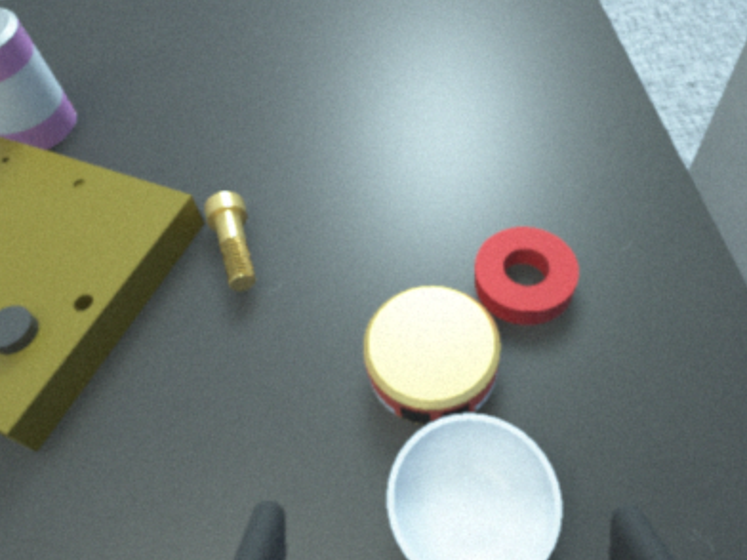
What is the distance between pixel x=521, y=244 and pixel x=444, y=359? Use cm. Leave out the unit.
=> 11
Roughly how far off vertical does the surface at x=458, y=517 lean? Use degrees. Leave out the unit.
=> 90
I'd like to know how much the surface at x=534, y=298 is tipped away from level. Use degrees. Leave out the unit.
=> 0
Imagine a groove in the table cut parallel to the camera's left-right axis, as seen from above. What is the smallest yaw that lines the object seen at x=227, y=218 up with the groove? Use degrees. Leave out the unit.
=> 72
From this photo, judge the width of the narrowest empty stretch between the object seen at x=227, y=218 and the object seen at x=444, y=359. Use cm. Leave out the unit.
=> 10
